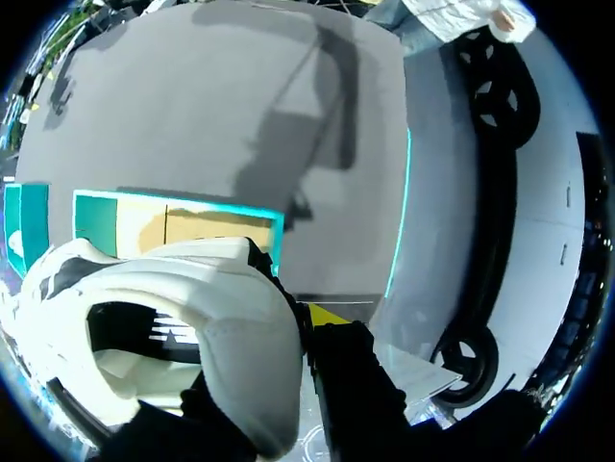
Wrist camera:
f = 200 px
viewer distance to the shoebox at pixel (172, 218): 33.6 centimetres.
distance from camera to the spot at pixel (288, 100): 34.9 centimetres.
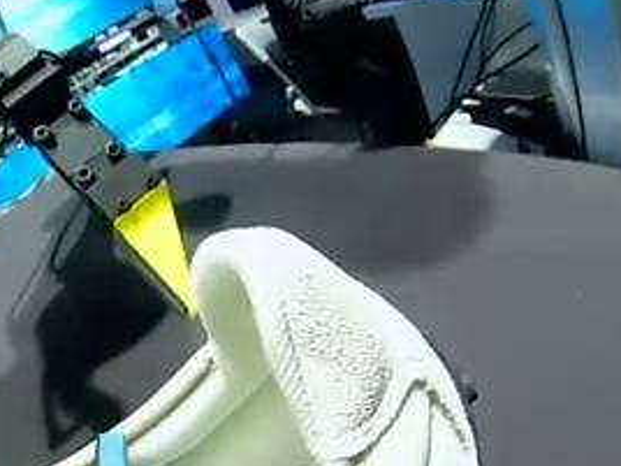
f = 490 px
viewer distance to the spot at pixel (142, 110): 239.5 centimetres.
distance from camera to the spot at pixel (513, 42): 90.0 centimetres.
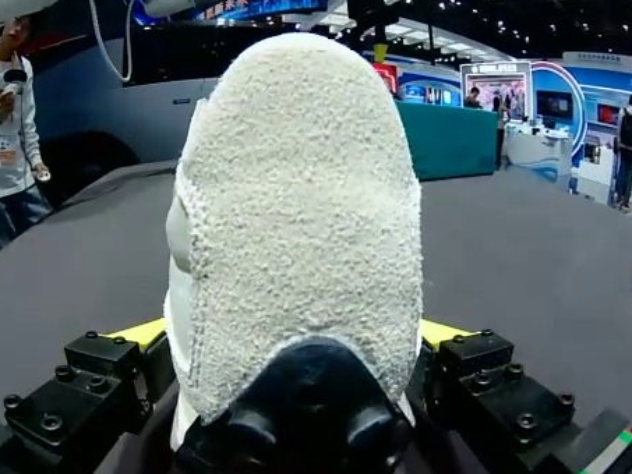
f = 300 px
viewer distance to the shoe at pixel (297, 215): 6.1 centimetres.
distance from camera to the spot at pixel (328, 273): 6.2 centimetres.
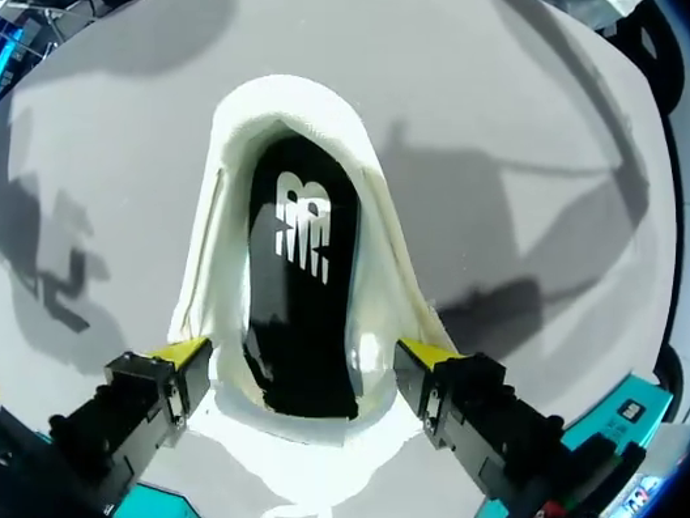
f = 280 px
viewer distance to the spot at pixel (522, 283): 20.9 centimetres.
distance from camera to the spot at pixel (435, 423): 7.3 centimetres.
